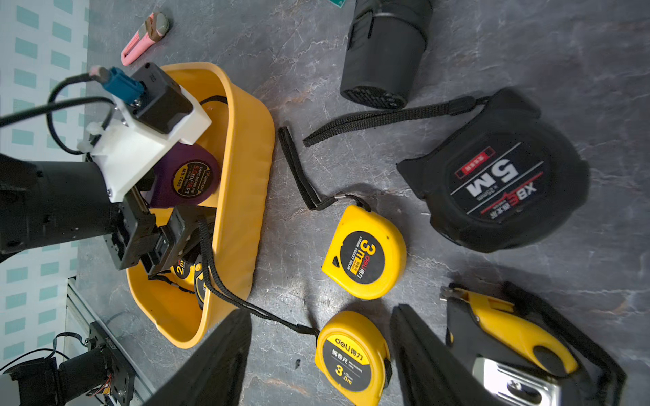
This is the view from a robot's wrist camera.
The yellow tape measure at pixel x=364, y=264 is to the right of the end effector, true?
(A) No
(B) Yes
B

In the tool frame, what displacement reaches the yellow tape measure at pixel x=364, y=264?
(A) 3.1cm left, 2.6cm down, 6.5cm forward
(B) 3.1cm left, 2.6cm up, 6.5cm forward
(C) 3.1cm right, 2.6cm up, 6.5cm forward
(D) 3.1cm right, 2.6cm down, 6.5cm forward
D

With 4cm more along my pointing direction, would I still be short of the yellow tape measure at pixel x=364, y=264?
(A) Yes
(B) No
A

